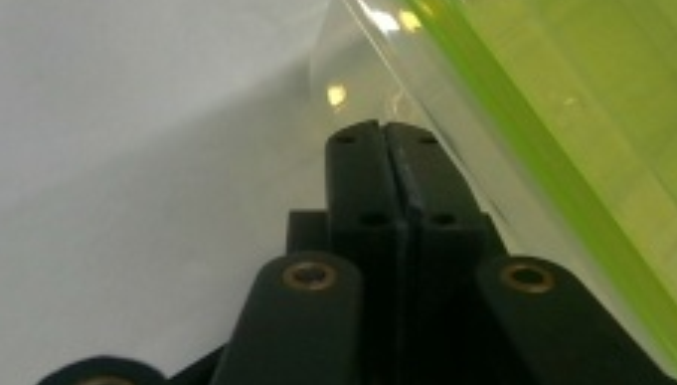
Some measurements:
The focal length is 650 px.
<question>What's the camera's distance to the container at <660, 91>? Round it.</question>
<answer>roughly 18cm</answer>
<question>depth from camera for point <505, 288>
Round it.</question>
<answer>roughly 7cm</answer>
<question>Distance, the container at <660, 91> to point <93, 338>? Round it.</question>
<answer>roughly 16cm</answer>
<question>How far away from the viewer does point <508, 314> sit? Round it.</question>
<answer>roughly 7cm</answer>
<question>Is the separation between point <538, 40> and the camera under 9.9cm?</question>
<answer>no</answer>
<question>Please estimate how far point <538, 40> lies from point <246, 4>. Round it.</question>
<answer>roughly 8cm</answer>
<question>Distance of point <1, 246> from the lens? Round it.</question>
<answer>roughly 10cm</answer>
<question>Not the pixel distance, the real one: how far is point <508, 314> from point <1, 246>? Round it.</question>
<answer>roughly 8cm</answer>
